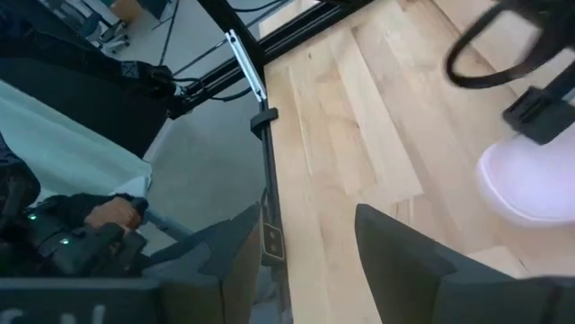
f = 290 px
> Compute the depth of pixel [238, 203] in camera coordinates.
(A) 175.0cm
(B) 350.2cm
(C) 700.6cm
A
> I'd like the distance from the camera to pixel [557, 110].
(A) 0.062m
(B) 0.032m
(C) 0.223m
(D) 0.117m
C
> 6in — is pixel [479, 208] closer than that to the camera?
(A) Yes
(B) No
B
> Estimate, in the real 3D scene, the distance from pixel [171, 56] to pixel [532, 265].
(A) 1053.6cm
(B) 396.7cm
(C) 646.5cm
B
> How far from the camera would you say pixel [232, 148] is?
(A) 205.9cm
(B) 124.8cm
A
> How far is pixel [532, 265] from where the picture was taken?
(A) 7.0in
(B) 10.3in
B
